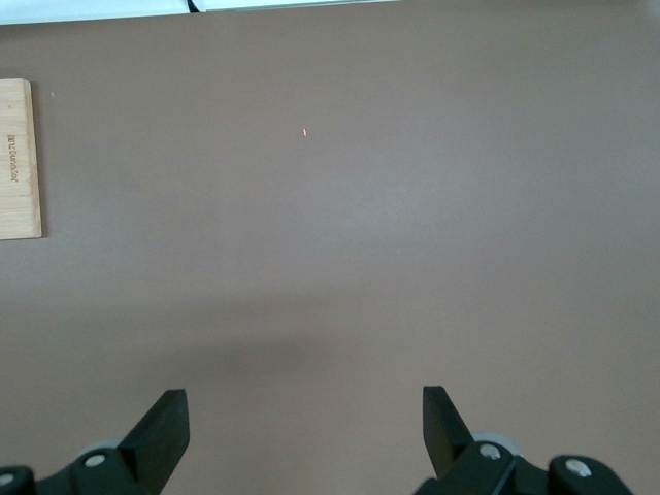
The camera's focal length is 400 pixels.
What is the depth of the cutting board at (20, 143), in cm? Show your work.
Physical span ≈ 23.7 cm
Edges: (20, 79), (20, 237)
Span in pixels = 237 - 79 = 158 px
Distance = focal length · physical span / span in pixels = 400 · 23.7 / 158 = 60.0 cm
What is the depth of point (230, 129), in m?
0.611
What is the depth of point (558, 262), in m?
0.612
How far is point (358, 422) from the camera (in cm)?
61.5
